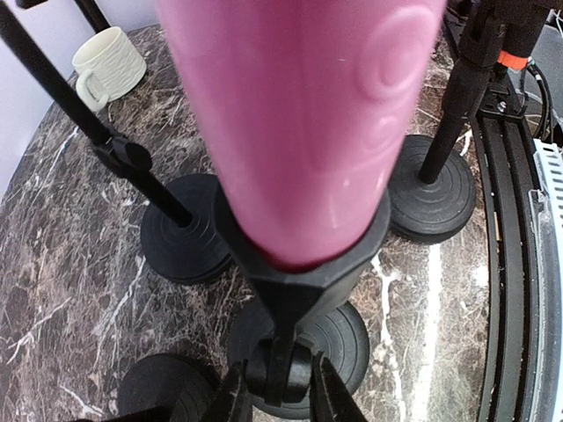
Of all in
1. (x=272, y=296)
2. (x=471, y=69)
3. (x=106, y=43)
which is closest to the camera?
(x=272, y=296)

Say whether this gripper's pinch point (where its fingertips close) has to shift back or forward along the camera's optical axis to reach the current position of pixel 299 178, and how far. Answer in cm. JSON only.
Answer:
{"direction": "back", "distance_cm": 4.3}

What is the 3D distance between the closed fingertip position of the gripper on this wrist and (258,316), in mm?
142

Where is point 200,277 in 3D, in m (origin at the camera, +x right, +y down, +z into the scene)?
(-0.065, 0.057, 0.257)

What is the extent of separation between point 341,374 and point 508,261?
0.601 feet

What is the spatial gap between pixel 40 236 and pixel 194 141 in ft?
0.849

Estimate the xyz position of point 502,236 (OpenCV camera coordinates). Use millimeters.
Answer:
(216, 23, 229)

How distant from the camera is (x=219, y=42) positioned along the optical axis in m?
0.035

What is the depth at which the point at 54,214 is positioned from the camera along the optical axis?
0.340 metres

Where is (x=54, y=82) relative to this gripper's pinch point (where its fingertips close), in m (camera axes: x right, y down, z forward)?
(-0.112, -0.119, 0.021)

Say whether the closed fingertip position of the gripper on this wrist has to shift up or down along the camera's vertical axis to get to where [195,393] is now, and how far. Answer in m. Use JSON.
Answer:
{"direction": "down", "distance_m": 0.095}

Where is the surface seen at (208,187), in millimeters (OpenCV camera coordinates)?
(-63, -24, 287)

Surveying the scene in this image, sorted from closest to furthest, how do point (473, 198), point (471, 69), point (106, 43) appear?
point (471, 69)
point (473, 198)
point (106, 43)

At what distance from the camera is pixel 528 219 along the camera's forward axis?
0.226 metres

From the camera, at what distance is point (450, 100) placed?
0.156 metres

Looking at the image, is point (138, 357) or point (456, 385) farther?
point (138, 357)

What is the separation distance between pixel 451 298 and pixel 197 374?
22.4 centimetres

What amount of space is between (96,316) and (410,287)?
0.309 meters

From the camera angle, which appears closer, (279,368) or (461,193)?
(279,368)

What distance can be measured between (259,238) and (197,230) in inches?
8.43

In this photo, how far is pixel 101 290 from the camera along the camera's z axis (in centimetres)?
28.0

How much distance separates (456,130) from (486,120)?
17.1cm

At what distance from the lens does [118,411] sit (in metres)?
0.224

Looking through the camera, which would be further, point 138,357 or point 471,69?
point 138,357

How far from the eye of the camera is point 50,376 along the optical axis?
0.247 m

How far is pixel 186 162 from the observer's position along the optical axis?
32.6 centimetres

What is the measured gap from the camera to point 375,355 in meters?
0.214
